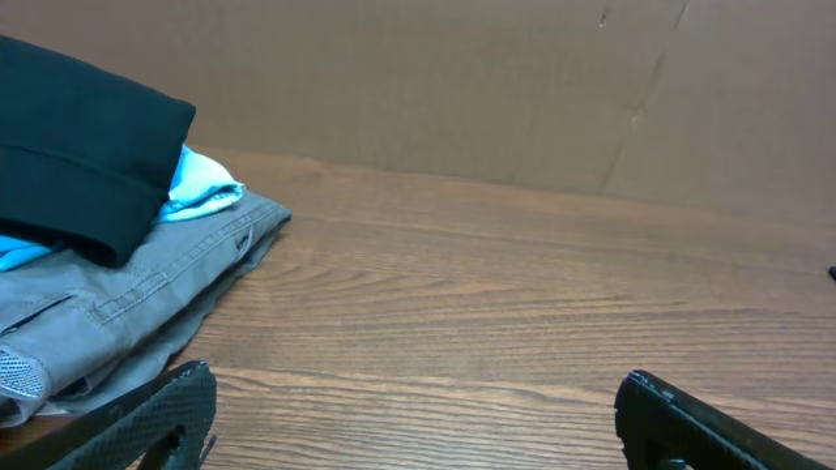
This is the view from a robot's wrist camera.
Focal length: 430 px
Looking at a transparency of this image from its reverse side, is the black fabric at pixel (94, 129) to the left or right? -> right
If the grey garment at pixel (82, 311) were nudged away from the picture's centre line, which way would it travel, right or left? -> left
